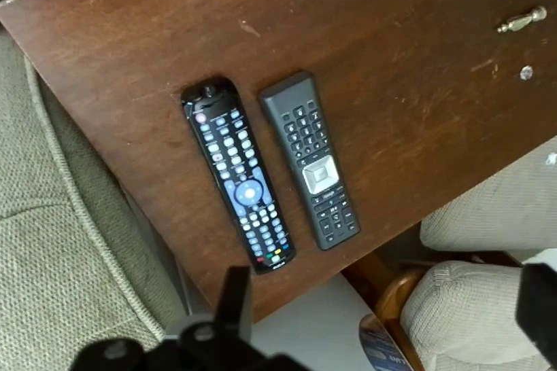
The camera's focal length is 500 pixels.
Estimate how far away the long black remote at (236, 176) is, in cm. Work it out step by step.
True span ~ 4.5 cm
Endpoints: (217, 185), (263, 165)
Apparent span = sqrt((263 - 217)**2 + (185 - 165)**2) = 50 px
Distance from the camera = focal length * true span / apparent span = 500 * 4.5 / 50 = 45.0 cm
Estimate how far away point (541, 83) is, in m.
0.571
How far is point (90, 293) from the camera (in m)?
0.369
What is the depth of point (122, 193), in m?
0.456
